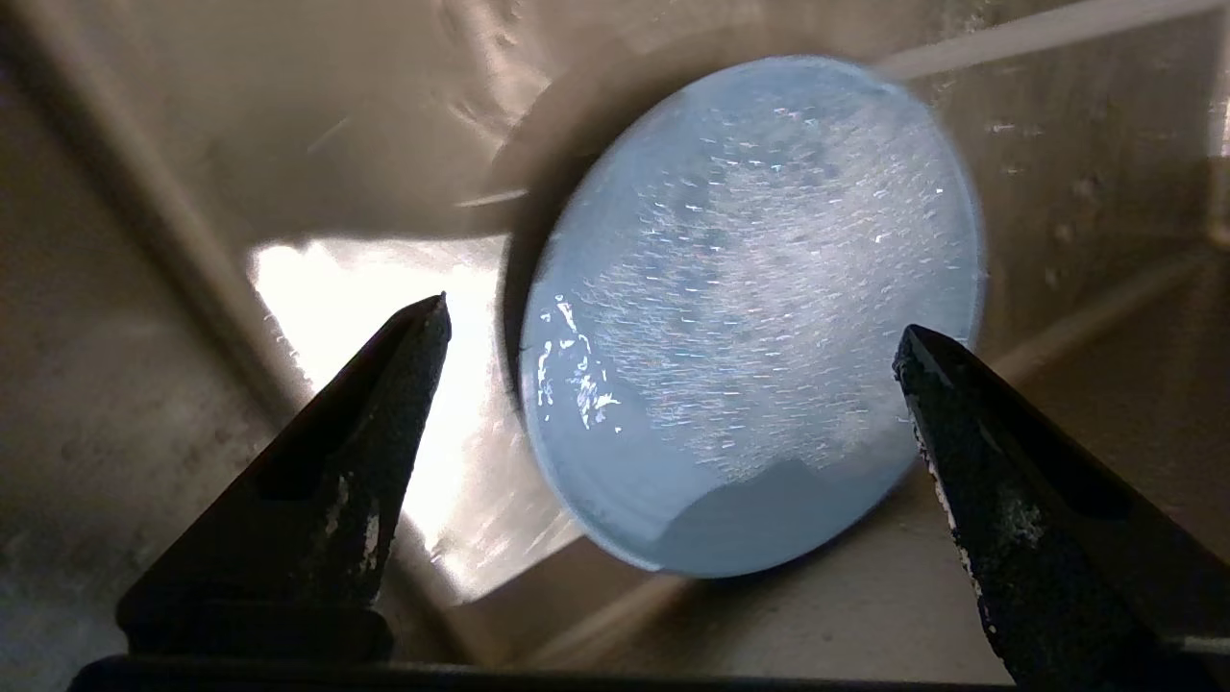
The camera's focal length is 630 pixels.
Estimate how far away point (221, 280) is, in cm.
18.0
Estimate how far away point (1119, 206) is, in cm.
32.3
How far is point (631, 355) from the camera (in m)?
0.227
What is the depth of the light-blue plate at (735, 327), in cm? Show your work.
Physical size ≈ 19.9 cm
Edge pixels: (539, 466), (964, 167)
Size in the image = sqrt((964 - 539)^2 + (466 - 167)^2) = 520 px
Distance from the camera = focal length * physical size / size in the image = 630 * 19.9 / 520 = 24.1 cm
